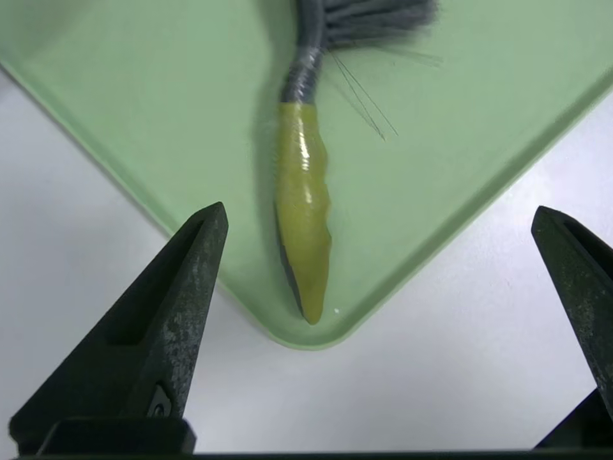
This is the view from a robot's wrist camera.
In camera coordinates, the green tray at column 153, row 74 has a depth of 0.226 meters.
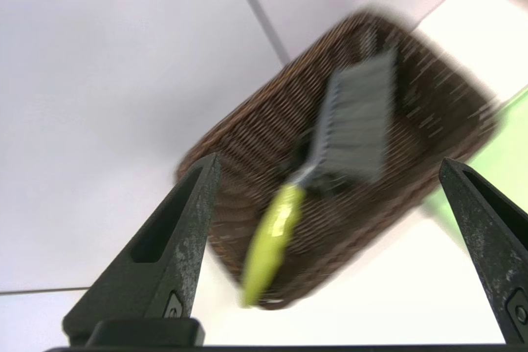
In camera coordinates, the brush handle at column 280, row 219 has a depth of 0.296 meters.
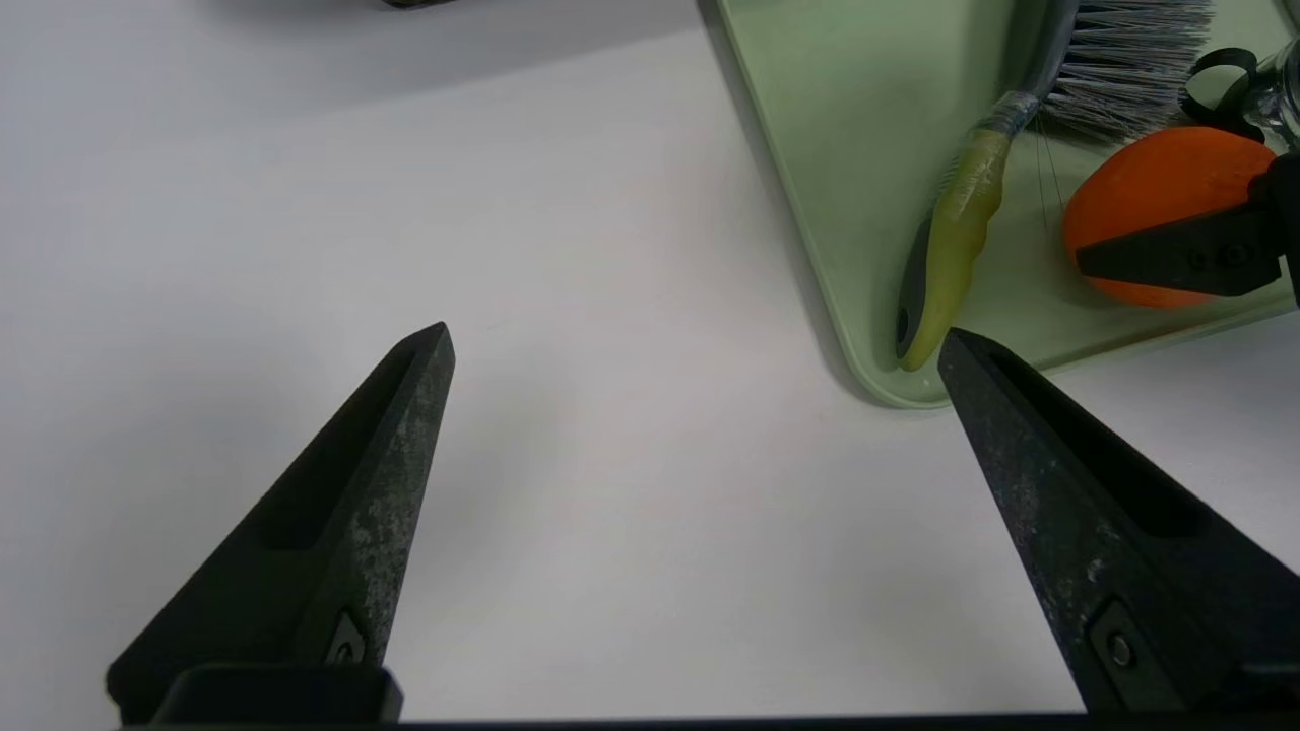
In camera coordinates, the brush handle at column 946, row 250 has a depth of 0.285 meters.
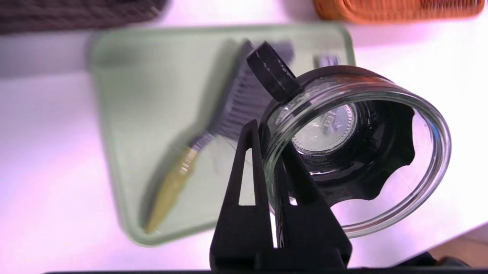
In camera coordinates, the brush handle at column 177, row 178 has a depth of 0.295 meters.
